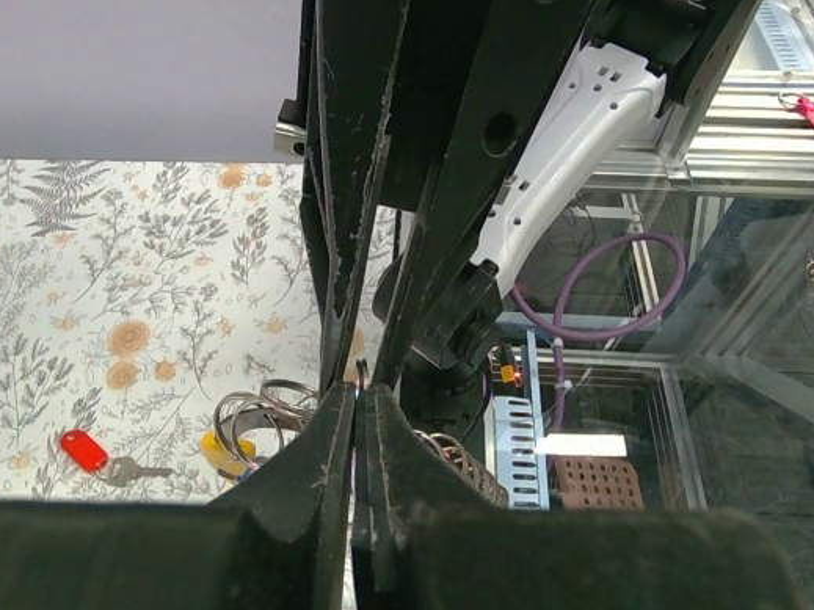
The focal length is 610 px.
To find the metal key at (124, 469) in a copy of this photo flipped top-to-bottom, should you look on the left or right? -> Left.
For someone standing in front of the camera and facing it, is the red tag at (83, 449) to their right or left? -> Right.
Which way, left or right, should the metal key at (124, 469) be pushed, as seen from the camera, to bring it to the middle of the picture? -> Right.
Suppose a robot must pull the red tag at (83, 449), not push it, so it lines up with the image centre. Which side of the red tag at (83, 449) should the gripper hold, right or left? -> Right.
